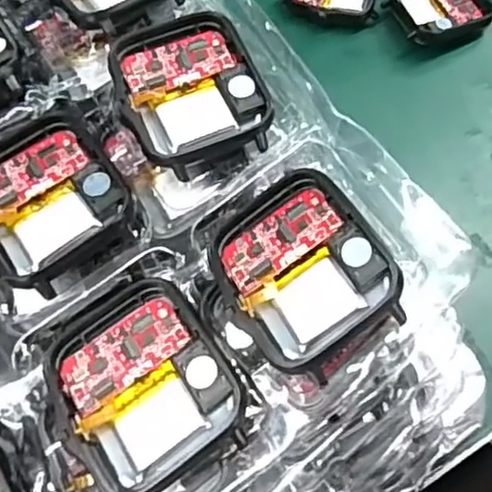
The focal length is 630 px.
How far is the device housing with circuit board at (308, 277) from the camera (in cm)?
15.4
